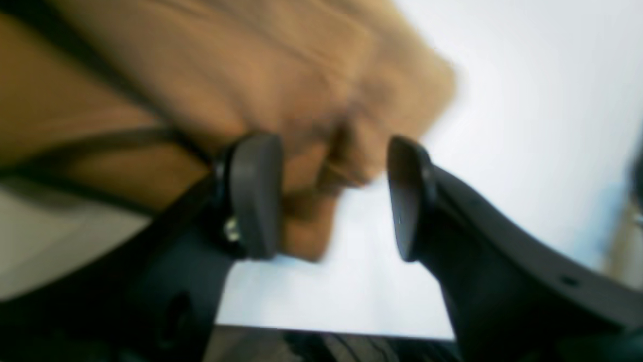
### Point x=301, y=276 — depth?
about 17 centimetres

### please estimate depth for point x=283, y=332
about 17 centimetres

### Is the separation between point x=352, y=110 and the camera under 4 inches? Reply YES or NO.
NO

